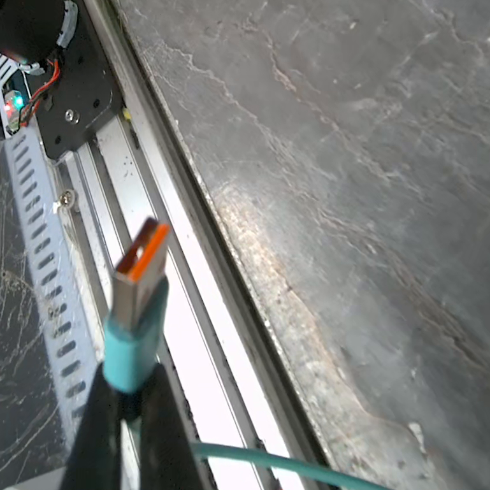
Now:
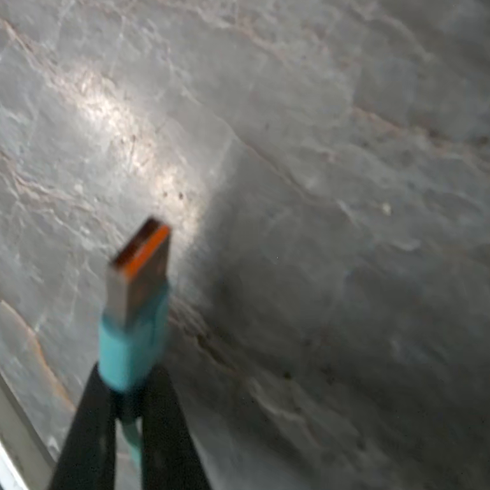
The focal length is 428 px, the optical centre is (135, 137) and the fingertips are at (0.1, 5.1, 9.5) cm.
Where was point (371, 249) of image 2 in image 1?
out of view
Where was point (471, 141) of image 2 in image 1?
out of view
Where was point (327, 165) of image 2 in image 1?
out of view
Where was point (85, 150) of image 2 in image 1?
[380, 203]
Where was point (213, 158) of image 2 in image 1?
[481, 222]
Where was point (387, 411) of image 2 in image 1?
out of view
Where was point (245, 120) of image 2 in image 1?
out of view
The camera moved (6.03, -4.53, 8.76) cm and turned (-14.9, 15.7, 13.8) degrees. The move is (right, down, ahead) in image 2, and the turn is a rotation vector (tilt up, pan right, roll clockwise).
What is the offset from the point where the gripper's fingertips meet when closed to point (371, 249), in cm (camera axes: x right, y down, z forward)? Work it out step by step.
Same point in image 1: out of view, so can't triangulate
Depth ≈ 8.5 cm
Right of the camera = (x - centre x) × depth / focal length = (371 - 135) × 8.5 / 428 = 4.7 cm
Down from the camera = (y - centre y) × depth / focal length = (249 - 137) × 8.5 / 428 = 2.2 cm
From the fingertips = (right, down, depth) - fingertips = (4.7, 2.2, 8.5) - (0.1, 5.1, 9.5) = (4.6, -2.9, -1.0) cm
Between the fingers? no
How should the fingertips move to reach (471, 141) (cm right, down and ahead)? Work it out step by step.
Same point in image 1: out of view, so can't triangulate
Depth ≈ 7.7 cm
Right of the camera = (x - centre x) × depth / focal length = (471 - 135) × 7.7 / 428 = 6.0 cm
Down from the camera = (y - centre y) × depth / focal length = (141 - 137) × 7.7 / 428 = 0.1 cm
From the fingertips = (right, down, depth) - fingertips = (6.0, 0.1, 7.7) - (0.1, 5.1, 9.5) = (5.9, -5.0, -1.8) cm
Between the fingers? no
